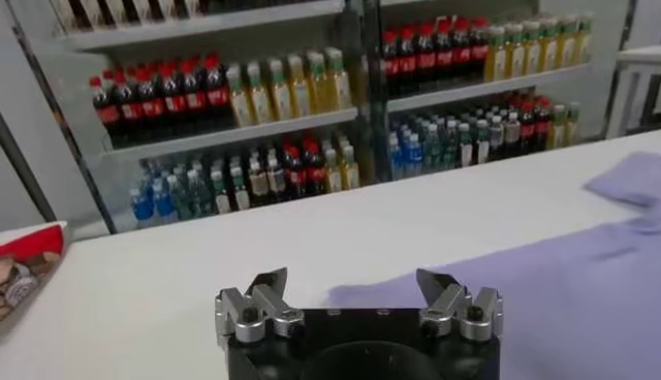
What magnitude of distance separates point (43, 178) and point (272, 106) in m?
1.403

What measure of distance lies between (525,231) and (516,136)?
4.023 ft

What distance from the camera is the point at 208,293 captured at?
34.5 cm

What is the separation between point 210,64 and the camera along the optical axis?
1162 mm

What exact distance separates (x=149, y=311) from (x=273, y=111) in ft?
3.249

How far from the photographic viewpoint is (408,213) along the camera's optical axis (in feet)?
1.412

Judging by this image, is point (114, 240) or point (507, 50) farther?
point (507, 50)

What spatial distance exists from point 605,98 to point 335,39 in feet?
3.737

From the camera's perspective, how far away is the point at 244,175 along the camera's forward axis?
52.00 inches

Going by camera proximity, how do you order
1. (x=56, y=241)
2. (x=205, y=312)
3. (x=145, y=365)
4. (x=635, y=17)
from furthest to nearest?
(x=635, y=17) → (x=56, y=241) → (x=205, y=312) → (x=145, y=365)

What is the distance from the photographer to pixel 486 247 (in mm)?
354

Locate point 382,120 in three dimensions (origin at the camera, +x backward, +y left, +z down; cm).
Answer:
(-119.6, -18.2, -26.3)

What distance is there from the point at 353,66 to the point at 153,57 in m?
0.811

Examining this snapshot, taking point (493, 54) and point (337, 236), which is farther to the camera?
point (493, 54)

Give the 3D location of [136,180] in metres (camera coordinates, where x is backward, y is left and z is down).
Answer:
(-1.345, 0.770, -0.060)

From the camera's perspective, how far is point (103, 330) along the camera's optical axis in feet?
1.044

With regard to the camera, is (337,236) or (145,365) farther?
(337,236)

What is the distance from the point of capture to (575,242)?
34.1cm

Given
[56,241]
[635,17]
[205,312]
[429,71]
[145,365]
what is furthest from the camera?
[635,17]

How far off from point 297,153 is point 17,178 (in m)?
1.525

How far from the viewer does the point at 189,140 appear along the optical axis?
3.816 feet

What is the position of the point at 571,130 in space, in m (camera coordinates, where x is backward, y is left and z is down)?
(-1.459, -1.042, -0.280)

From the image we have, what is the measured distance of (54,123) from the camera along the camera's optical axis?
1658 millimetres
